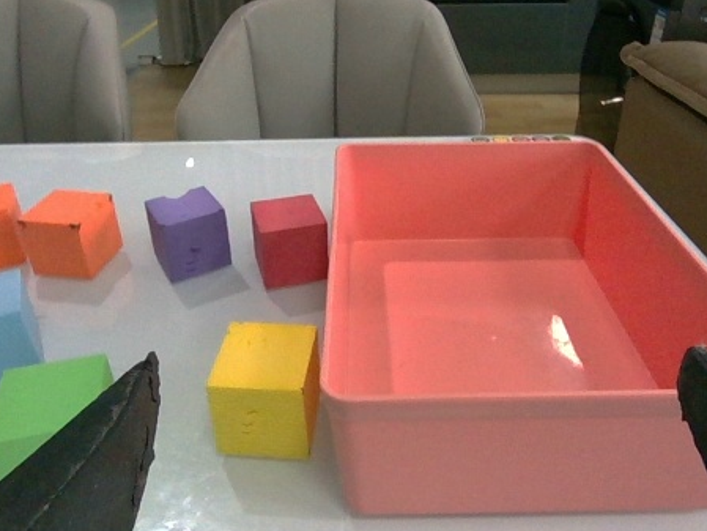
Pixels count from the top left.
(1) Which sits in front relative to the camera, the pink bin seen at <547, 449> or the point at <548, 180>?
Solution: The pink bin seen at <547, 449>
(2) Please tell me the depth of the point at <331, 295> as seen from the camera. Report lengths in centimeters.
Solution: 37.5 cm
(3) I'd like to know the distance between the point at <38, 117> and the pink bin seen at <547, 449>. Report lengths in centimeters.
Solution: 103.9 cm
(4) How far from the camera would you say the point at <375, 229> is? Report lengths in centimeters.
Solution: 62.6 cm
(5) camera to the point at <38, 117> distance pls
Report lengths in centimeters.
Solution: 106.4 cm
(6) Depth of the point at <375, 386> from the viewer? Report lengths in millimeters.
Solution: 464 mm
